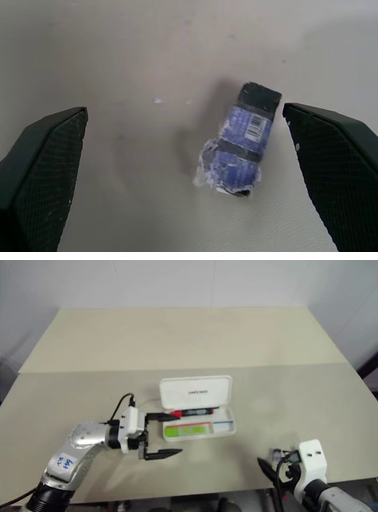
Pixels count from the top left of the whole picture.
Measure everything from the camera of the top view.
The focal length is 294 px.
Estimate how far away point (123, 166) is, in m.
0.109
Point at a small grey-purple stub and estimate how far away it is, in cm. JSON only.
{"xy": [240, 147], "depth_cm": 10.0}
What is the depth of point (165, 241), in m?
0.100
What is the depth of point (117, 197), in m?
0.104
